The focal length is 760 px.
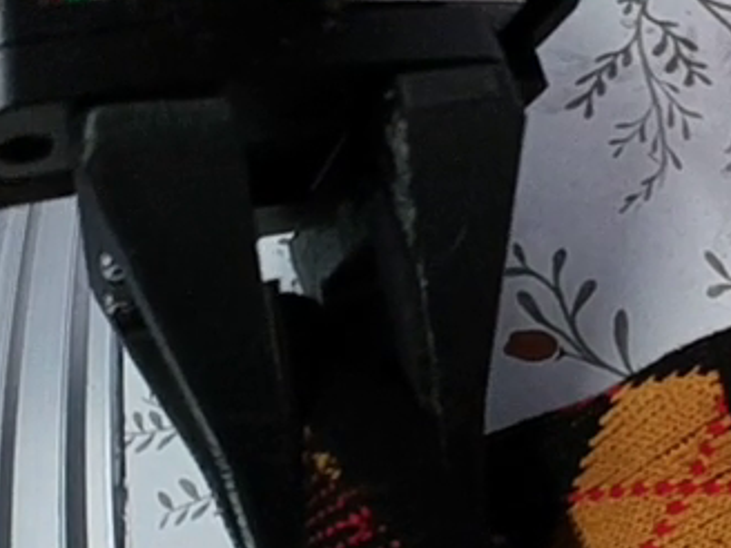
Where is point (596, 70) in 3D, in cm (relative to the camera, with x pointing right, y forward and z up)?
(5.7, 17.9, 5.1)

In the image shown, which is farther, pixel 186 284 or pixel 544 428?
pixel 544 428

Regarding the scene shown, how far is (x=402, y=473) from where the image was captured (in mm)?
92

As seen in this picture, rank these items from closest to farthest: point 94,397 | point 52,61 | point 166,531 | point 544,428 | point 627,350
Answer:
point 52,61
point 544,428
point 627,350
point 166,531
point 94,397

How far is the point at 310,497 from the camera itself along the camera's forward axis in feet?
0.297

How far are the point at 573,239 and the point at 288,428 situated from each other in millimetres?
86

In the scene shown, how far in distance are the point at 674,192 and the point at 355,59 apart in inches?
3.37

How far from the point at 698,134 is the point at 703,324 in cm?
4.8

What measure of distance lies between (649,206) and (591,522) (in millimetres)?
74

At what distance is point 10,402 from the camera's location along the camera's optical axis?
21.2 centimetres

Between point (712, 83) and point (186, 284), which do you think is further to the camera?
point (712, 83)

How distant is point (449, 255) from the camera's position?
9.9cm

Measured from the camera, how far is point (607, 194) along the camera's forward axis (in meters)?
0.157

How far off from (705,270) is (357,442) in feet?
0.269

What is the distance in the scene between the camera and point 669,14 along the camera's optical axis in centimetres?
17.9

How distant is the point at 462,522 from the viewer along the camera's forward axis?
0.295 ft

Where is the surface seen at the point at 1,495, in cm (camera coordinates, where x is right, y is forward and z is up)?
(-10.3, 19.1, -6.1)

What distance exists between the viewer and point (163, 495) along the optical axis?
16.6 cm

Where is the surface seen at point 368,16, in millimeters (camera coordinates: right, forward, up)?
(0, 99, 35)

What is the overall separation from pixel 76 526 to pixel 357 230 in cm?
11.7

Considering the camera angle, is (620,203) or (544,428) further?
(620,203)

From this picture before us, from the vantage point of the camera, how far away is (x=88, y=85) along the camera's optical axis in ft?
0.274

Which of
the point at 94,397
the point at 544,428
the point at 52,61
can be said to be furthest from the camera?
the point at 94,397
